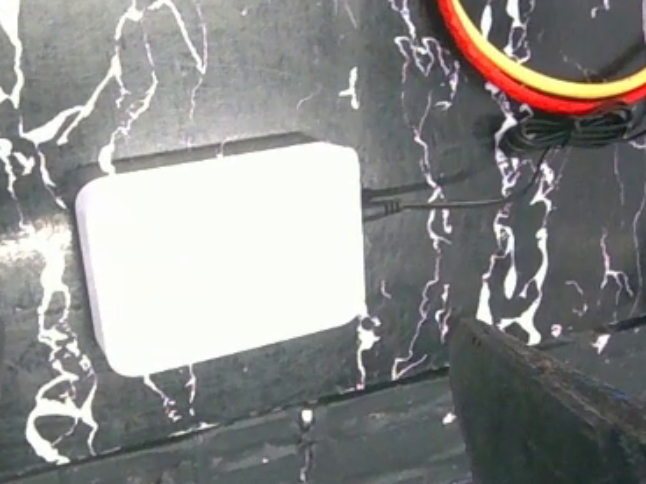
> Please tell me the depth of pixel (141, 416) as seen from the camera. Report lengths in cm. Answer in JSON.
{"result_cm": 29.4}
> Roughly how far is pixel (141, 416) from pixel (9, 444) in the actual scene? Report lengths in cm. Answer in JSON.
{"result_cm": 5.1}
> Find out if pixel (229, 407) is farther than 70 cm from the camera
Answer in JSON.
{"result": false}
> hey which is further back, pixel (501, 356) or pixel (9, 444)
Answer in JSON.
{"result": "pixel (9, 444)"}
